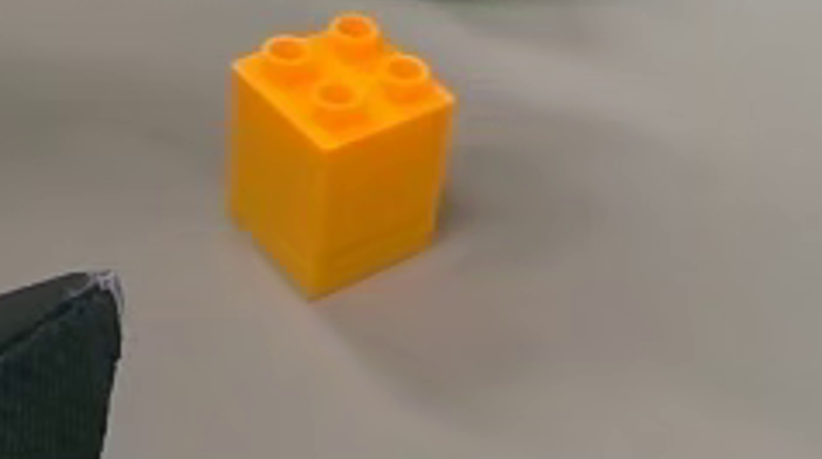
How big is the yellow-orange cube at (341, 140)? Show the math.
True span ~ 5.0 cm
Endpoints: (341, 15), (341, 284)
Apparent span = 284 - 15 = 269 px
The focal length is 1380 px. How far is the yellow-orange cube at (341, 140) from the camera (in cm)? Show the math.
Depth = focal length * true span / apparent span = 1380 * 5.0 / 269 = 25.7 cm
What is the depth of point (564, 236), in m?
0.282
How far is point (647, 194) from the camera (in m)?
0.296
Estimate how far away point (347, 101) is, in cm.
24.4
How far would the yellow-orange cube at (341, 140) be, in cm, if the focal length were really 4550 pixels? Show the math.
Depth = focal length * true span / apparent span = 4550 * 5.0 / 269 = 84.6 cm
